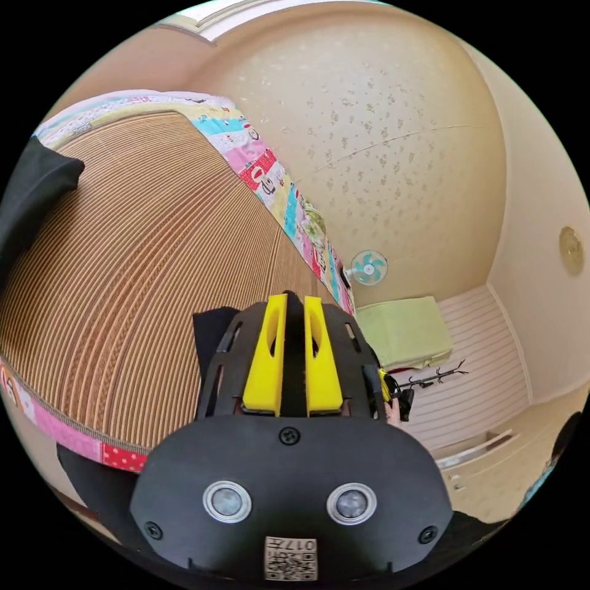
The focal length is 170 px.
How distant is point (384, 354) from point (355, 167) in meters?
2.412

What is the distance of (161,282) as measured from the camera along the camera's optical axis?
292 mm

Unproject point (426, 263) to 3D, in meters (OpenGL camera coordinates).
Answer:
(1.870, 0.534, -2.092)

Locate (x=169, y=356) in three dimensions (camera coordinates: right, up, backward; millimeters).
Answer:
(-242, -105, -262)

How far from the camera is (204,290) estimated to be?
387 mm

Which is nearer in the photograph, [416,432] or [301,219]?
[301,219]

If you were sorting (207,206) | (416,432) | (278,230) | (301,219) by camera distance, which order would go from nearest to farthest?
1. (207,206)
2. (278,230)
3. (301,219)
4. (416,432)

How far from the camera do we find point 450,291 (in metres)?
2.459

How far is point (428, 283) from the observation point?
2354 mm

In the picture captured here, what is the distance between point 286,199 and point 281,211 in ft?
0.829

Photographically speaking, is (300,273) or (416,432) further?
(416,432)

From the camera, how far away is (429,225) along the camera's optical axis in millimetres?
1663

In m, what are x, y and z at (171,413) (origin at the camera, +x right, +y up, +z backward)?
(-0.225, -0.201, -0.219)

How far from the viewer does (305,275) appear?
38.82 inches

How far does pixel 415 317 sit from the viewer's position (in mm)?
2424

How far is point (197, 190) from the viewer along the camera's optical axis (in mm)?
436

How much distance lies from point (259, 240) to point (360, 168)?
142.2cm

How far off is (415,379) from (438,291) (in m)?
1.565

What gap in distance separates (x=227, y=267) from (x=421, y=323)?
9.520 feet

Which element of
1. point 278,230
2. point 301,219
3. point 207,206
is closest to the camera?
point 207,206

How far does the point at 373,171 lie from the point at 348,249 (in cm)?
94.6

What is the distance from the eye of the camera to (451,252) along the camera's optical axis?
1893mm

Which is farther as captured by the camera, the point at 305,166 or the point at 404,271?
the point at 404,271
